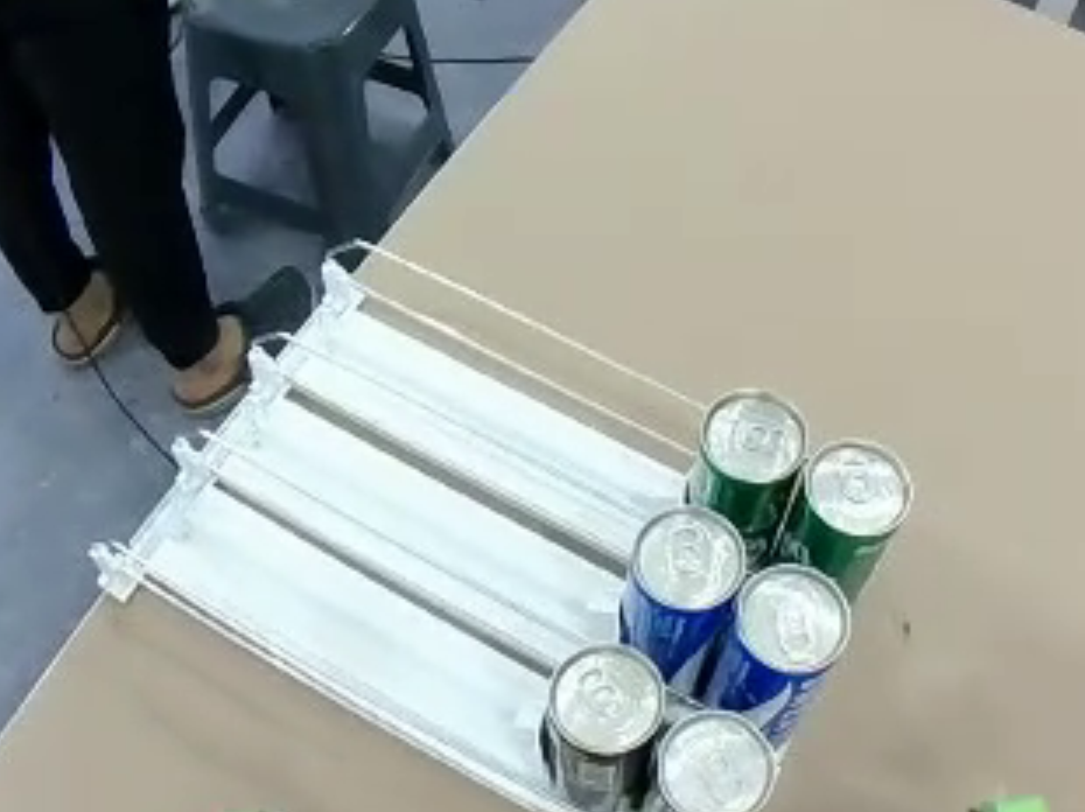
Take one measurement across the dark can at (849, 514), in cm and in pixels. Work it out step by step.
True size ≈ 4.7 cm
Edges: (802, 487), (890, 537)
Apparent size = sqrt((890 - 802)^2 + (537 - 487)^2) = 101 px
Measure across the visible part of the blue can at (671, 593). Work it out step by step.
True size ≈ 4.8 cm
Edges: (627, 579), (730, 613)
Apparent size = sqrt((730 - 627)^2 + (613 - 579)^2) = 108 px
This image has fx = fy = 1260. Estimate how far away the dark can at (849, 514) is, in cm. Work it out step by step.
Depth = focal length * true size / apparent size = 1260 * 4.7 / 101 = 58.6 cm
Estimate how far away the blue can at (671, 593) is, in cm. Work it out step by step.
Depth = focal length * true size / apparent size = 1260 * 4.8 / 108 = 56.0 cm
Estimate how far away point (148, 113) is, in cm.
127.3
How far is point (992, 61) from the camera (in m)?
0.95
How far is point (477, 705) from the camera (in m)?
0.66
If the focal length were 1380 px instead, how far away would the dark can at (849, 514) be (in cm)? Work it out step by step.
Depth = focal length * true size / apparent size = 1380 * 4.7 / 101 = 64.2 cm
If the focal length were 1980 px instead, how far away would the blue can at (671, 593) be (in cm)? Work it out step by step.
Depth = focal length * true size / apparent size = 1980 * 4.8 / 108 = 88.0 cm
